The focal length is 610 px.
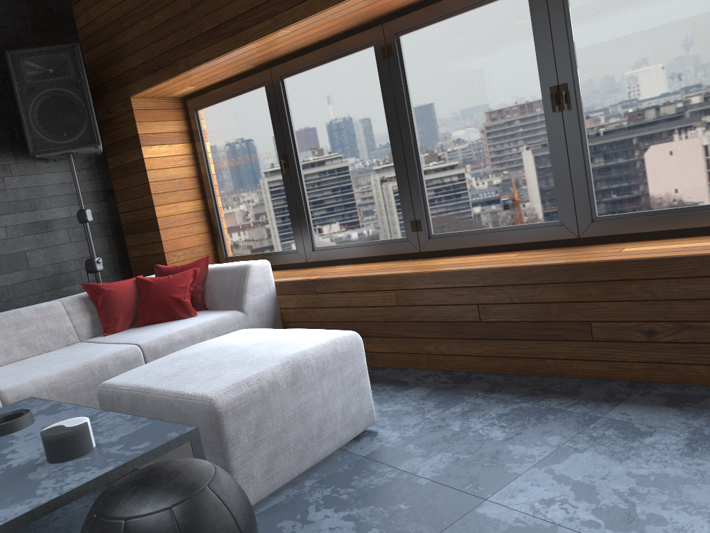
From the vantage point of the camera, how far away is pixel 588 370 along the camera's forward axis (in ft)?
8.98

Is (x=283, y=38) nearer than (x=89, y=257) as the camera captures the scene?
Yes

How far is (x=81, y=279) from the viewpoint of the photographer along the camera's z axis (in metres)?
4.61

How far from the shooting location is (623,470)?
1933 millimetres

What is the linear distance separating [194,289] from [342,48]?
1.75 meters

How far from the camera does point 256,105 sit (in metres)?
4.34

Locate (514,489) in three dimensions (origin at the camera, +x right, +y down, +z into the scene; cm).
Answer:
(50, 71, 193)

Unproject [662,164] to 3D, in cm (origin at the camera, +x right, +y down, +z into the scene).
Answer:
(141, -46, 281)

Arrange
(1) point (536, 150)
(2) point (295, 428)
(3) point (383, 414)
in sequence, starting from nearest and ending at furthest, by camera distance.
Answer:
(2) point (295, 428) < (3) point (383, 414) < (1) point (536, 150)

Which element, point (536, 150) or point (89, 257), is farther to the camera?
point (89, 257)

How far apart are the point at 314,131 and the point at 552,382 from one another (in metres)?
2.23

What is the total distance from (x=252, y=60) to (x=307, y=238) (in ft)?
4.03

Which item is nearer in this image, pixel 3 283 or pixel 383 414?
pixel 383 414

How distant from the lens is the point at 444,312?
3150 millimetres

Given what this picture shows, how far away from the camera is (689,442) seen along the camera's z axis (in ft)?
6.66

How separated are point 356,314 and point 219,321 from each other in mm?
788

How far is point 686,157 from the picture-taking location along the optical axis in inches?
108

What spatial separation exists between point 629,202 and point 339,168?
1.80 meters

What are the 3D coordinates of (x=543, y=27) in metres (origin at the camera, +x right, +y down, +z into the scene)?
(0.92, -1.16, 2.99)

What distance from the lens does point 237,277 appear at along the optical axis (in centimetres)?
375

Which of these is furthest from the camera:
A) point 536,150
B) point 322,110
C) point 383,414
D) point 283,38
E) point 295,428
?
point 322,110

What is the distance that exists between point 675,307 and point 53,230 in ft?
13.3

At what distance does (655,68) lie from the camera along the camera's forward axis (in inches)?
108
